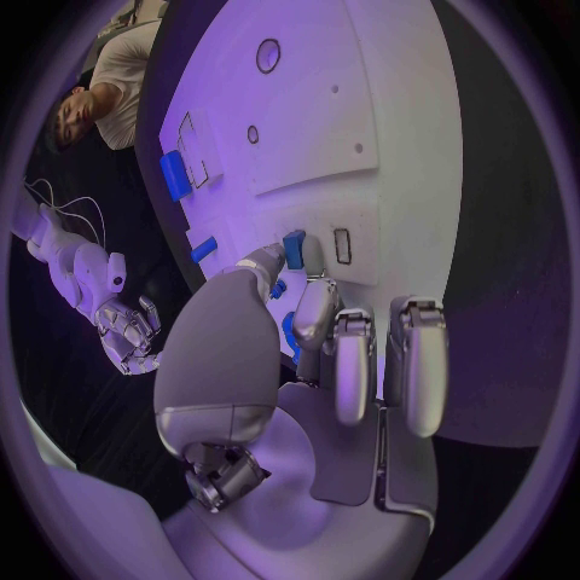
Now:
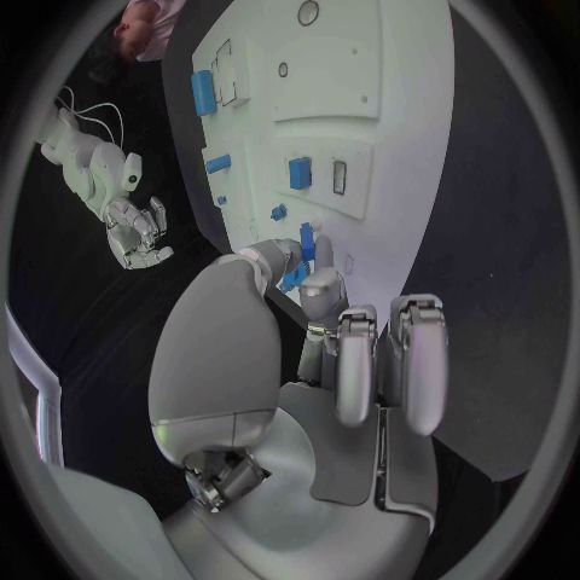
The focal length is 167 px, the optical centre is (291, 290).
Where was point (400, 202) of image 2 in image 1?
[416, 256]
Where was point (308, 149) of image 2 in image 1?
[300, 220]
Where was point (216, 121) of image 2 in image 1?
[195, 203]
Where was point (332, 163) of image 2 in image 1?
[332, 232]
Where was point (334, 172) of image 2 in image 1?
[335, 241]
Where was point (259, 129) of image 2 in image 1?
[240, 206]
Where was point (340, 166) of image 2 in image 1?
[341, 233]
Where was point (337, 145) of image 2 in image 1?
[334, 210]
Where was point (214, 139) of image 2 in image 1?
[196, 221]
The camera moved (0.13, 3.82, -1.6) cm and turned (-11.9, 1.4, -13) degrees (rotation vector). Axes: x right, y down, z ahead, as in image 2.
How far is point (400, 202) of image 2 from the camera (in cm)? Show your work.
Match in image 1: (416, 256)
Lens distortion: too large to triangulate
Depth ~ 11.0 cm
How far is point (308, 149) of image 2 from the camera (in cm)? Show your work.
Match in image 1: (300, 220)
Lens distortion: too large to triangulate
Depth ~ 13.4 cm
